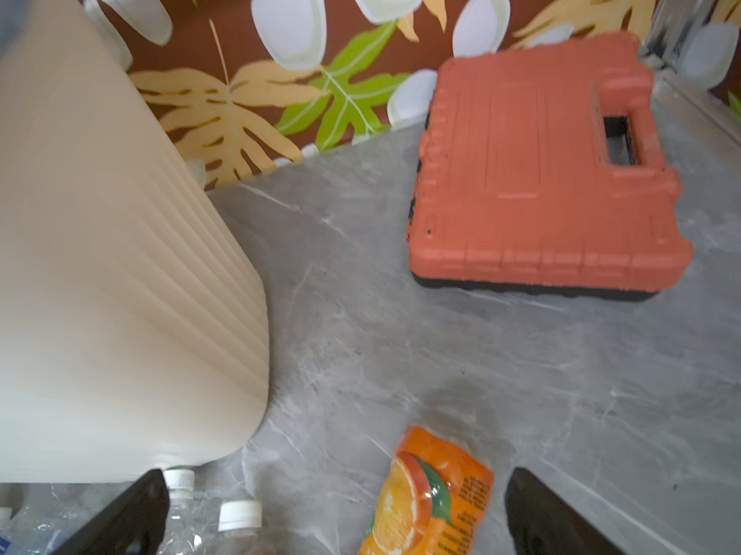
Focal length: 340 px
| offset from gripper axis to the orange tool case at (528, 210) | right 155 millimeters; up 26 millimeters |
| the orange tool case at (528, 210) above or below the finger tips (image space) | above |
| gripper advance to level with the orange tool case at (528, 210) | 209 millimeters |
